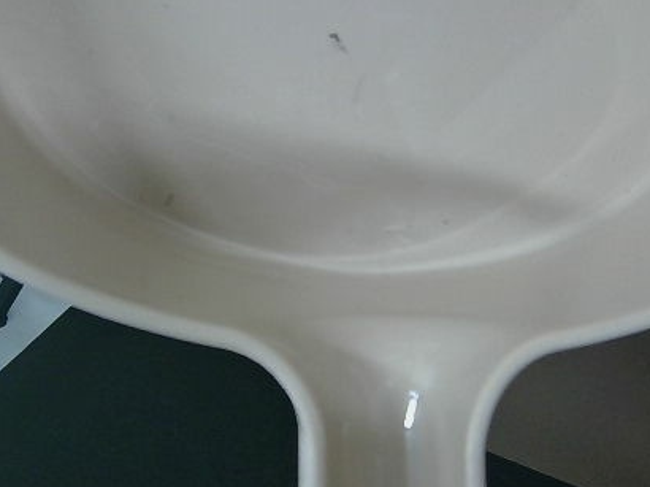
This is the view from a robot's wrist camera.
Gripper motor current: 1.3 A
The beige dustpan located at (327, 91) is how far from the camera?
177 mm
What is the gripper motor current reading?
The gripper motor current is 1.3 A.
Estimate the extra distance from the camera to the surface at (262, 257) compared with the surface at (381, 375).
41 mm
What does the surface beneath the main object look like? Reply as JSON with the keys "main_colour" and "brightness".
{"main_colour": "dark green-black", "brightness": "dark"}
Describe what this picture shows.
A close view of a glossy, off-white, pan-shaped object with a rounded rim, a few dark marks inside and a handle running out of the bottom of the frame.
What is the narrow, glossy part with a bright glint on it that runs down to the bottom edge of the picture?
A handle
